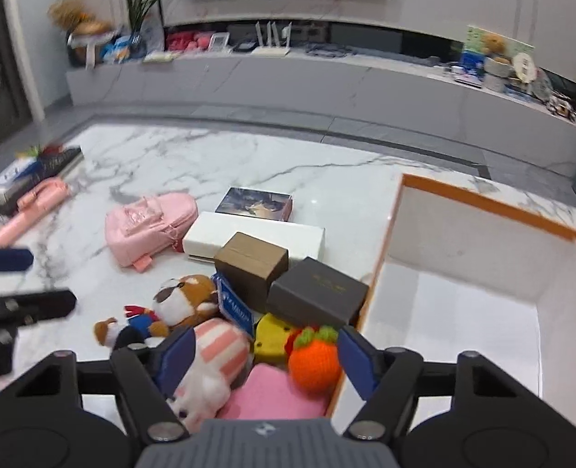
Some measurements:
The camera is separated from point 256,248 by 326 mm.
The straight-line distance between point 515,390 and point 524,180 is 1671 mm.
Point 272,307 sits 297 mm from the camera.
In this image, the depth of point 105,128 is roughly 719 mm.
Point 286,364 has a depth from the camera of 284 mm.
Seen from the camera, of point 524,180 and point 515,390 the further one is point 524,180.
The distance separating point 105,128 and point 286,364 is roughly 721 mm.
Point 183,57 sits 1720 mm from the camera.
